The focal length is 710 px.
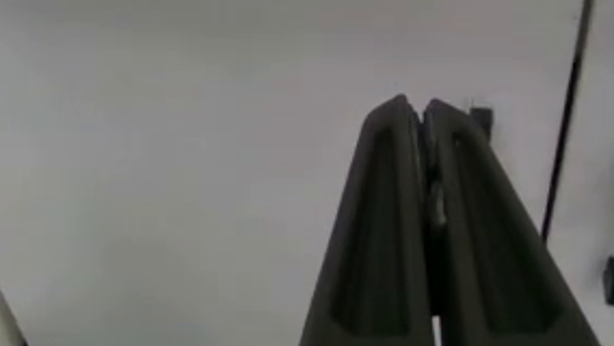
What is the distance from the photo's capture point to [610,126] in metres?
0.328

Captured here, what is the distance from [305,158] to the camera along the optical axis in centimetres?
39.0

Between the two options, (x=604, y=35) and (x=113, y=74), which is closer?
(x=604, y=35)

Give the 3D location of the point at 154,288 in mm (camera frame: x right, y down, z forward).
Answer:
(-106, 81, 507)

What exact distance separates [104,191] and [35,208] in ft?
0.208

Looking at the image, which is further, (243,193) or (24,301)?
(24,301)

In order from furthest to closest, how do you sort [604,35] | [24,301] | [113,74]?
[24,301] > [113,74] > [604,35]

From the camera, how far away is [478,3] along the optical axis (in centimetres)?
30.5

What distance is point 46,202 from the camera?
1.567ft

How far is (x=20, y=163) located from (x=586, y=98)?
0.341 m

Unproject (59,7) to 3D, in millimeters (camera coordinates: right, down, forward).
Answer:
(-126, -84, 366)

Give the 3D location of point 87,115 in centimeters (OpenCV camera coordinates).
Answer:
(-12.5, -3.3, 41.3)

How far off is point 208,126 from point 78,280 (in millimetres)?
200

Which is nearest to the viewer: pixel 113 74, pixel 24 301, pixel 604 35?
pixel 604 35

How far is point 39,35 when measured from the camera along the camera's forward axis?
383 mm

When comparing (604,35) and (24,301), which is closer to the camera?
(604,35)

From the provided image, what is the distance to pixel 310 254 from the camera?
1.449 feet

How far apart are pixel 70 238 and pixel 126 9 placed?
0.660 feet

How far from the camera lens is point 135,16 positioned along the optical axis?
1.172 ft

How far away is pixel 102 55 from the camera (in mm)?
381

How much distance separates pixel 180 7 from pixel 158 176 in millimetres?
121

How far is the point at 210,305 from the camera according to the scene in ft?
1.649

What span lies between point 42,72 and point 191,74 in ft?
0.296
